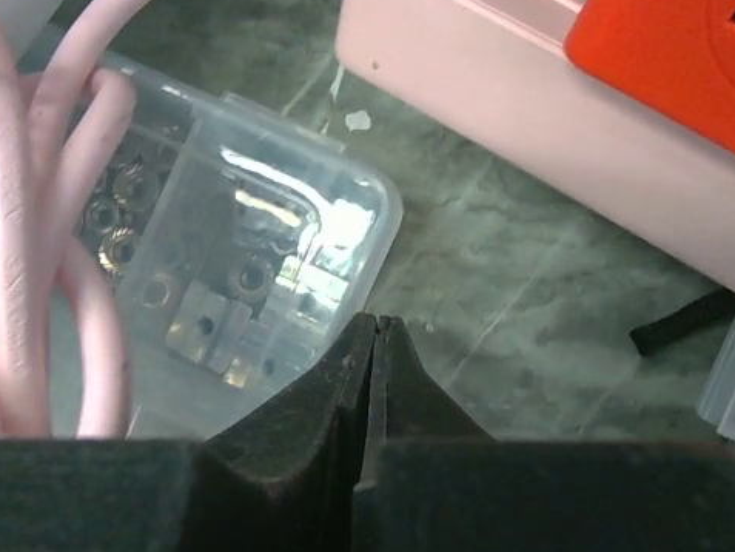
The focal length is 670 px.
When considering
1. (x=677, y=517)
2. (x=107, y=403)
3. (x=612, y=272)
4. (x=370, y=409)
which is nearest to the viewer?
(x=677, y=517)

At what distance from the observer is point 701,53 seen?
0.089 metres

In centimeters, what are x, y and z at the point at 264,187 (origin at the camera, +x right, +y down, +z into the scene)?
(-2.8, -2.5, 18.7)

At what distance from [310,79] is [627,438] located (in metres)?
0.131

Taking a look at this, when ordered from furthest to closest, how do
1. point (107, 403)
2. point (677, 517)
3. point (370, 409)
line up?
point (107, 403) > point (370, 409) > point (677, 517)

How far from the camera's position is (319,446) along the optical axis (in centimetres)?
7.6

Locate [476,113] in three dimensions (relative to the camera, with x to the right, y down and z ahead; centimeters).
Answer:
(2.1, -3.0, 12.3)

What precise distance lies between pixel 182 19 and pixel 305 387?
13.7 centimetres

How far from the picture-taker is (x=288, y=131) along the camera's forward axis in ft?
0.617

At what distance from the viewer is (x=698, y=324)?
6.69 inches

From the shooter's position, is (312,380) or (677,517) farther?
(312,380)

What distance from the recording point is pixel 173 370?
7.54 inches

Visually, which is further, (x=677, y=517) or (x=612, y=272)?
(x=612, y=272)

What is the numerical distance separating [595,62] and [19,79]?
106mm

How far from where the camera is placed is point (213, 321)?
190mm

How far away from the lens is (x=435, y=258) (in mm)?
182

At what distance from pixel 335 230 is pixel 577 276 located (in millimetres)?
67

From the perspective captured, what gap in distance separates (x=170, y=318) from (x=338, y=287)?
0.160 feet

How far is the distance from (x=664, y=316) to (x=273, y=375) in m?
0.107

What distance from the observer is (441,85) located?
124mm

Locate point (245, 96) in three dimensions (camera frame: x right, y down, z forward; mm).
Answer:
(-34, -51, 190)

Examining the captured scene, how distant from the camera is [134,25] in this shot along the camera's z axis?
0.195 metres

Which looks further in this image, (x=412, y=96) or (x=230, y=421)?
(x=230, y=421)
